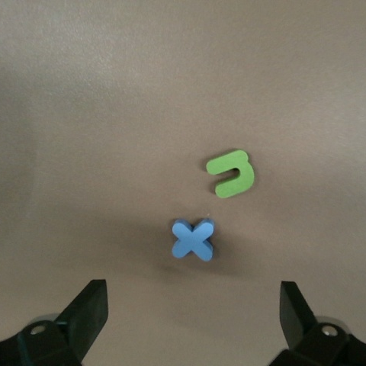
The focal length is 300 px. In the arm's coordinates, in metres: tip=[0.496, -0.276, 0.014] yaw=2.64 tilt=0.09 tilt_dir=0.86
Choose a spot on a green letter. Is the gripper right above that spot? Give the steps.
Green letter: at (245, 174)
Going straight down, the gripper lands at: (196, 277)
Error right in the image ≈ 0.029 m
Error up in the image ≈ 0.067 m
Image right, in the arm's axes = (cos(yaw), sin(yaw)) = (cos(2.64), sin(2.64)) = (-0.877, 0.481)
Image up, in the arm's axes = (-sin(yaw), cos(yaw)) = (-0.481, -0.877)
Move = error right * image right + error up * image up = 0.029 * (-0.877, 0.481) + 0.067 * (-0.481, -0.877) = (-0.058, -0.045) m
Target = tip + move = (0.496, -0.276) + (-0.058, -0.045) = (0.438, -0.321) m
Length of the move = sqrt((-0.058)^2 + (-0.045)^2) = 0.073 m
Lined up (within 0.02 m)? 0.073 >= 0.02, so no
